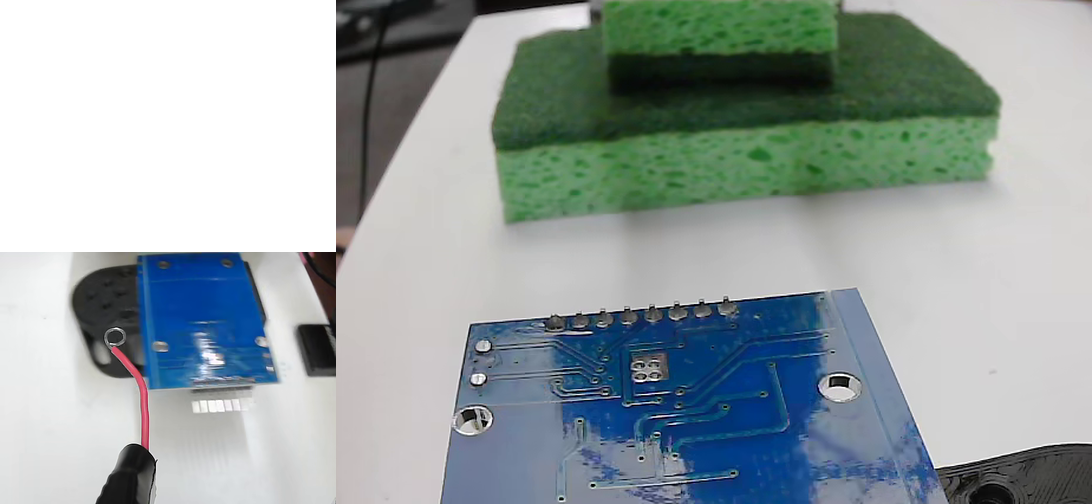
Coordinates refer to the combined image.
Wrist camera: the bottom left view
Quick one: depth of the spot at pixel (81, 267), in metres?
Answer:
Its depth is about 0.370 m.
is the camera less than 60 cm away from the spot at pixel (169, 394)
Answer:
Yes.
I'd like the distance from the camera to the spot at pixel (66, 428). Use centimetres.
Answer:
Close to 28.5 cm.
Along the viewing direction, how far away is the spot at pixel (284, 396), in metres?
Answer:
That's 0.297 m.
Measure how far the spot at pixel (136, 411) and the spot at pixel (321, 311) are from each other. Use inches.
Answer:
It's about 8.4 in.
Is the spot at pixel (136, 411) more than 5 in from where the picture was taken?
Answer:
Yes.
